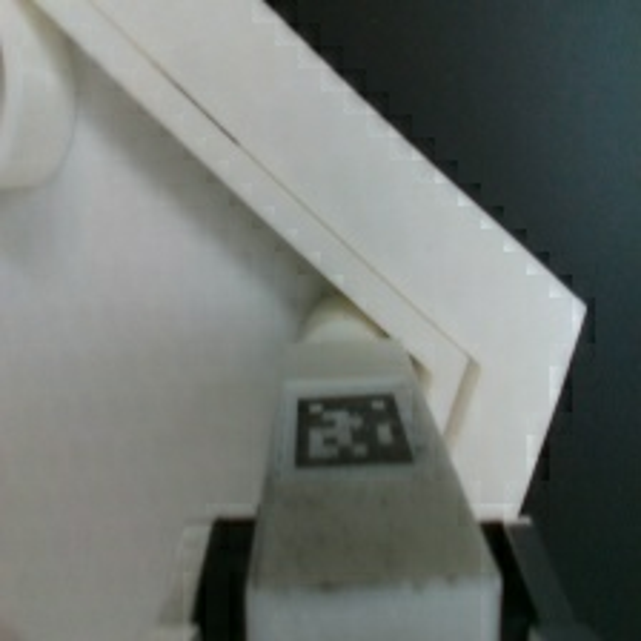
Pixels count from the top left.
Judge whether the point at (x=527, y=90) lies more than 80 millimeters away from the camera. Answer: yes
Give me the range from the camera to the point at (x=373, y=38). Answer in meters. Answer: 0.139 meters
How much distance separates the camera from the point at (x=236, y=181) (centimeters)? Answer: 11.7 centimeters
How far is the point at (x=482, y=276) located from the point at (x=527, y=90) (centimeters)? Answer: 4.5 centimeters
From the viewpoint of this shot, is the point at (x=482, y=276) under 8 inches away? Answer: yes
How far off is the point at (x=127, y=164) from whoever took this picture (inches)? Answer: 5.6 inches
